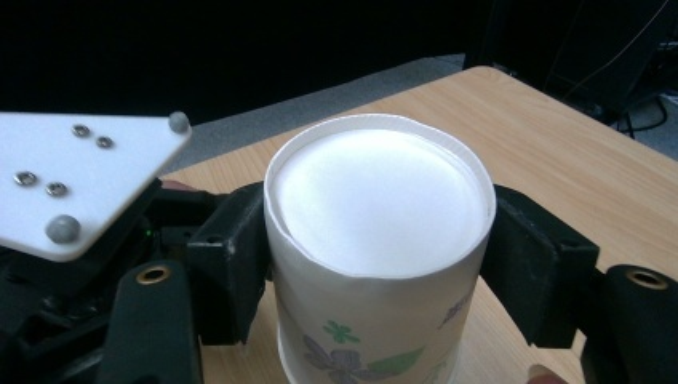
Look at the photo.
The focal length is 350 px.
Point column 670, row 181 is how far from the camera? Roughly 33.7 centimeters
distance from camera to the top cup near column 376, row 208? Roughly 8.1 centimeters
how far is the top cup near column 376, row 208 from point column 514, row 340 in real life Roughly 21.7 centimeters
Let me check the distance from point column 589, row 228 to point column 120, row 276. Roughly 34.6 centimeters
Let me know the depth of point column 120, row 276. Roughly 13.2 centimeters
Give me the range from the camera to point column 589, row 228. Roughly 30.1 centimeters
